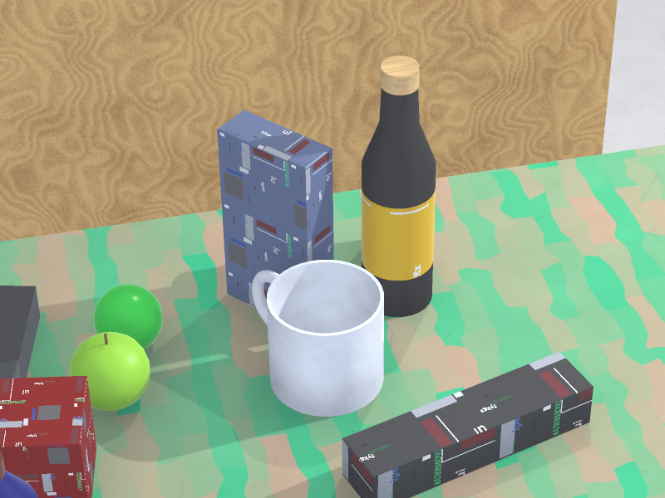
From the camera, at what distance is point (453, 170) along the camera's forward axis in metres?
2.043

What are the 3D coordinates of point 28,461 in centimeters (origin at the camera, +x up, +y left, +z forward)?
(-15.3, 21.9, 132.1)

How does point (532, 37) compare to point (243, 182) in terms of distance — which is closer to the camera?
point (243, 182)

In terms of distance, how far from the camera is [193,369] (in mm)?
1487

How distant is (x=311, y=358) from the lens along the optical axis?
140.6cm

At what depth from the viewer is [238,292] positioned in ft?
5.078

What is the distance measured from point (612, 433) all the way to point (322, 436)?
22.5 centimetres

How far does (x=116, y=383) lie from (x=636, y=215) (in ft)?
1.677

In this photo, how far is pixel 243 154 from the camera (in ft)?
4.751

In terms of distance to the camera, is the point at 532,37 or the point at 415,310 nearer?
the point at 415,310

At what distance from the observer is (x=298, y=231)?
4.773ft

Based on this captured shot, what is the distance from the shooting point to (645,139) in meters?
2.891

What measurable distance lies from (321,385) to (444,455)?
118 millimetres

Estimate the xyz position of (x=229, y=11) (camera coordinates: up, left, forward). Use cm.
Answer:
(24.1, 10.5, 185.1)

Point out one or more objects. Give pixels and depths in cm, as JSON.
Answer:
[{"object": "box", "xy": [272, 200], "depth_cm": 145.5}, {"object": "mug", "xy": [323, 358], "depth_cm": 140.4}]

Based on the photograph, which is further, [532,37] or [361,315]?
[532,37]

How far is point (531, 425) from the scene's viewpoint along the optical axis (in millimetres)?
1398

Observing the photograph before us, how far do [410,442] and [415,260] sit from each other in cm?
19.3
